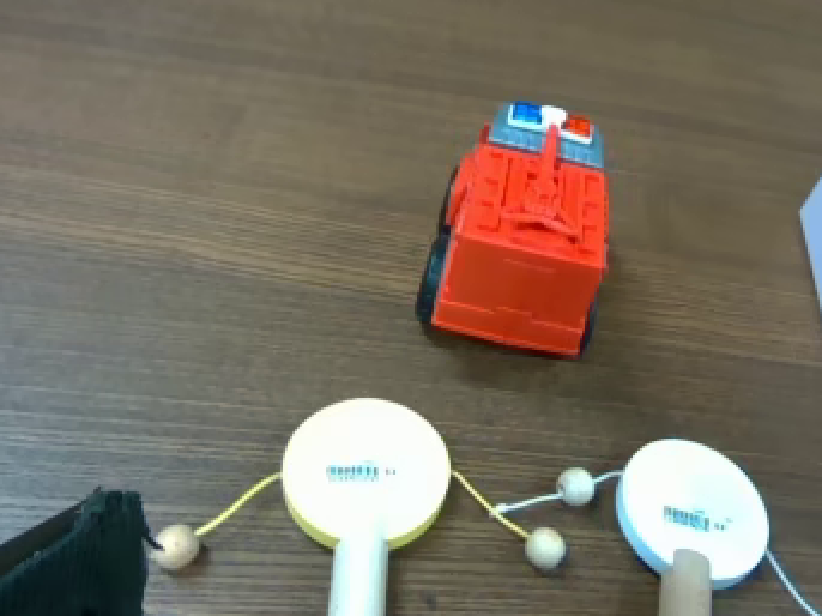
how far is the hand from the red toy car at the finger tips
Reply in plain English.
14.2 centimeters, roughly.

